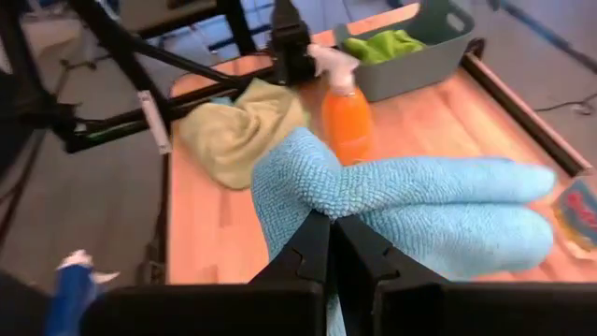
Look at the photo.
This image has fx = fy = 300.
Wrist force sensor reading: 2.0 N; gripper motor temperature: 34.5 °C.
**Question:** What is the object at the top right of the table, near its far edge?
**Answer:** It is a grey bin with something bright green inside it.

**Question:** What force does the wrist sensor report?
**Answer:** 2.0 N

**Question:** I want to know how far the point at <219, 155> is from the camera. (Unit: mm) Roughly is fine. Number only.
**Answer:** 644

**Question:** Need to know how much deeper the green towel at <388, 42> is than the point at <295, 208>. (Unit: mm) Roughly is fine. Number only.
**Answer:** 547

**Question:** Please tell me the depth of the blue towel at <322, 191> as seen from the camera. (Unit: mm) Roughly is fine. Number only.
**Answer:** 106

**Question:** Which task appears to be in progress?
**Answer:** Handling or folding cloths

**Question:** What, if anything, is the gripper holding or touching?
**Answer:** The gripper is holding a light blue cloth.

